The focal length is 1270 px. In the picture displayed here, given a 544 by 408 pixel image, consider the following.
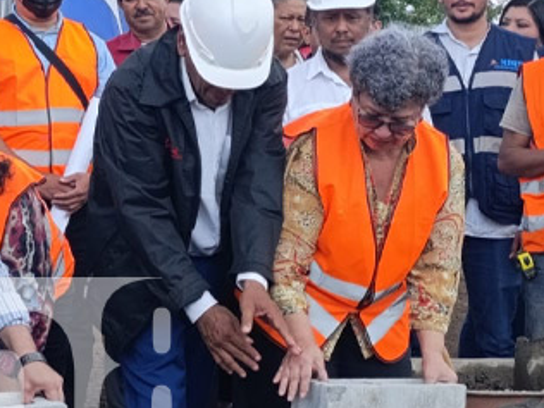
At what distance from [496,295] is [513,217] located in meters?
0.34

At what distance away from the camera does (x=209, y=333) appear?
12.2 ft

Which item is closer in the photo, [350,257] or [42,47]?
[350,257]

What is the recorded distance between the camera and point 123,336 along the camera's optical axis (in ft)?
13.0

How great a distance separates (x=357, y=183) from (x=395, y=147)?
0.17 meters

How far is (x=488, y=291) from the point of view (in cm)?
561

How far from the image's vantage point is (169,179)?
3.94 m

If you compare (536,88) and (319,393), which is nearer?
(319,393)

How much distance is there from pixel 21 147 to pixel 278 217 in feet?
5.54

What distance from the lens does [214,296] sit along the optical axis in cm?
406

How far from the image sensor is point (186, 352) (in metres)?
4.10

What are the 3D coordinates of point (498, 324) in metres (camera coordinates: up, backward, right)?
(-0.52, -5.58, 0.97)

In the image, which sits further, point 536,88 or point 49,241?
point 536,88

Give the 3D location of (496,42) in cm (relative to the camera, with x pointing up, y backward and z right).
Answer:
(73, -587, 101)

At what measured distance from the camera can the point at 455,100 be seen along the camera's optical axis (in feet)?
19.0

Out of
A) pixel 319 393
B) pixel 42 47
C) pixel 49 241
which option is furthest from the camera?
pixel 42 47

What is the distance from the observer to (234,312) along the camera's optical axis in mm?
4126

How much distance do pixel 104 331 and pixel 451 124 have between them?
2.36 m

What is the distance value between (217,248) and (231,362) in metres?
0.48

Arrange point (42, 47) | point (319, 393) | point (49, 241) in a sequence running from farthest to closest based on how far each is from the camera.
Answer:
1. point (42, 47)
2. point (49, 241)
3. point (319, 393)

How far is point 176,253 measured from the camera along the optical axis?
12.3 feet

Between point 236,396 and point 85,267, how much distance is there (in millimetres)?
688

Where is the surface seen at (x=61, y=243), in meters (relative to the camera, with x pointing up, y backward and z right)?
(-0.14, -4.41, -0.74)
